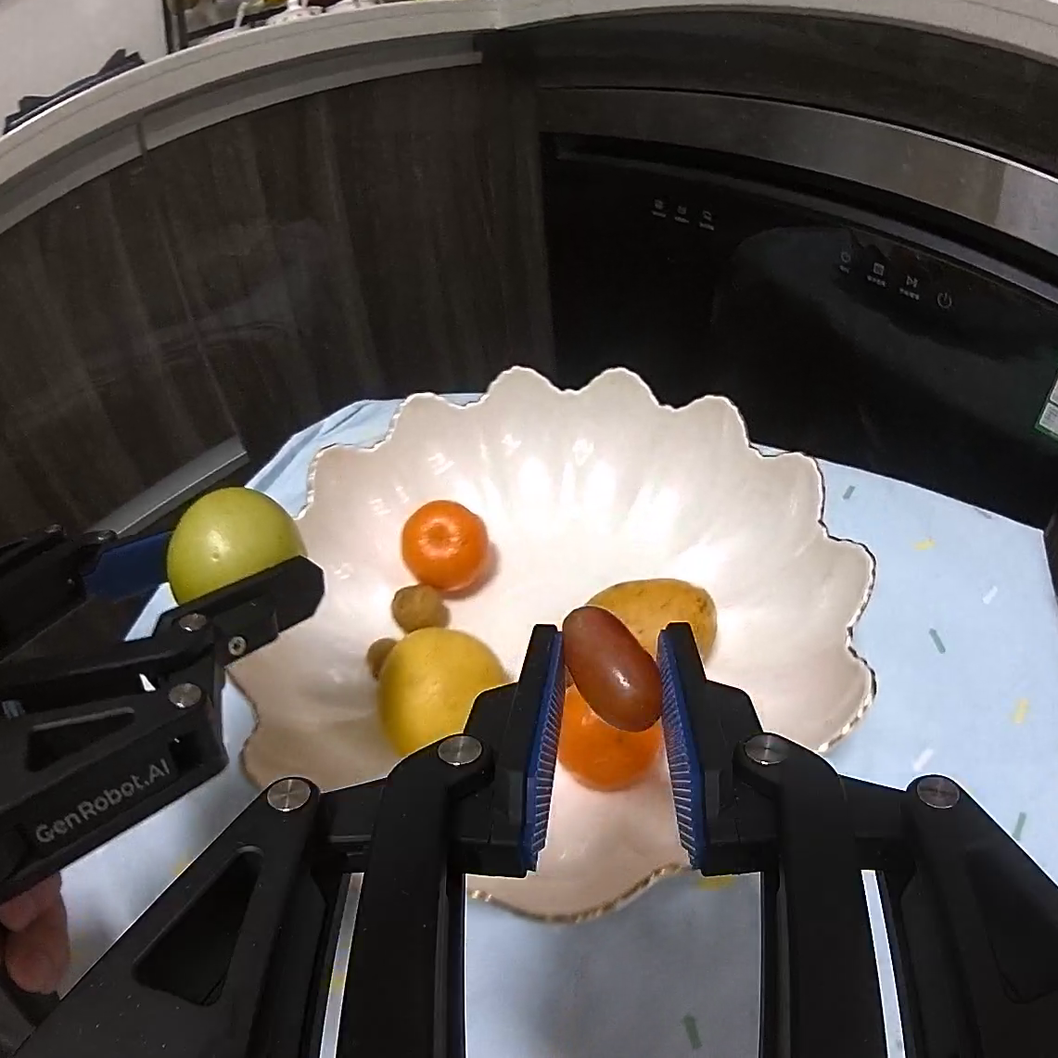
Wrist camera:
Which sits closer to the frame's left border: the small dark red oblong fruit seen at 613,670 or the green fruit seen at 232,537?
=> the green fruit
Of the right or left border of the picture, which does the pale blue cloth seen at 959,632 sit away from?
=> left
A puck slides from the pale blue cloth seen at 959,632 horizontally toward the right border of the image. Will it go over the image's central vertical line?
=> no
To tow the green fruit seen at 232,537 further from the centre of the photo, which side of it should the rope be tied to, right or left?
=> left
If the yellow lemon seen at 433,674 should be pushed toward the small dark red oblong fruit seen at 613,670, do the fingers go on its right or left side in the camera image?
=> left
